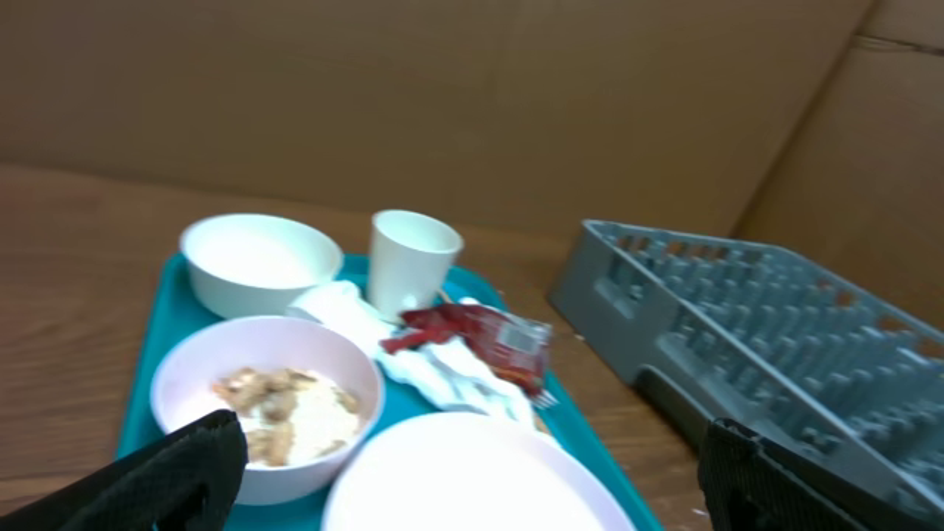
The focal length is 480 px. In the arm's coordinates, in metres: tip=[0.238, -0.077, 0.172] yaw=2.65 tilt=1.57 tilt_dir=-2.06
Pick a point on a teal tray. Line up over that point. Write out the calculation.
Teal tray: at (179, 317)
Where the gripper would land: below the picture
Error right in the picture ≈ -0.166 m
Error up in the picture ≈ 0.228 m
Picture right, in the arm's axes = (cos(yaw), sin(yaw)) = (cos(2.65), sin(2.65)) = (-0.882, 0.472)
Picture up, in the arm's axes = (-sin(yaw), cos(yaw)) = (-0.472, -0.882)
Move = error right × picture right + error up × picture up = -0.166 × (-0.882, 0.472) + 0.228 × (-0.472, -0.882) = (0.039, -0.279) m
Goal = tip + move = (0.238, -0.077) + (0.039, -0.279) = (0.277, -0.356) m
Length of the move = √(0.039² + (-0.279)²) = 0.282 m
Lined up before moving (within 0.02 m)? 0.282 ≥ 0.02, so no
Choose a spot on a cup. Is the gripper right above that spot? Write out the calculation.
Cup: at (431, 238)
Where the gripper would land: below the picture
Error right in the picture ≈ -0.004 m
Error up in the picture ≈ 0.337 m
Picture right, in the arm's axes = (cos(yaw), sin(yaw)) = (cos(2.65), sin(2.65)) = (-0.882, 0.472)
Picture up, in the arm's axes = (-sin(yaw), cos(yaw)) = (-0.472, -0.882)
Move = error right × picture right + error up × picture up = -0.004 × (-0.882, 0.472) + 0.337 × (-0.472, -0.882) = (-0.156, -0.299) m
Goal = tip + move = (0.238, -0.077) + (-0.156, -0.299) = (0.082, -0.376) m
Length of the move = √((-0.156)² + (-0.299)²) = 0.337 m
Lined up (within 0.02 m)? 0.337 ≥ 0.02, so no
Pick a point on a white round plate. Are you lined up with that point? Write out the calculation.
White round plate: at (457, 472)
Where the gripper would land: below the picture
Error right in the picture ≈ 0.053 m
Error up in the picture ≈ 0.150 m
Picture right, in the arm's axes = (cos(yaw), sin(yaw)) = (cos(2.65), sin(2.65)) = (-0.882, 0.472)
Picture up, in the arm's axes = (-sin(yaw), cos(yaw)) = (-0.472, -0.882)
Move = error right × picture right + error up × picture up = 0.053 × (-0.882, 0.472) + 0.150 × (-0.472, -0.882) = (-0.118, -0.107) m
Goal = tip + move = (0.238, -0.077) + (-0.118, -0.107) = (0.120, -0.184) m
Length of the move = √((-0.118)² + (-0.107)²) = 0.159 m
Lined up (within 0.02 m)? 0.159 ≥ 0.02, so no
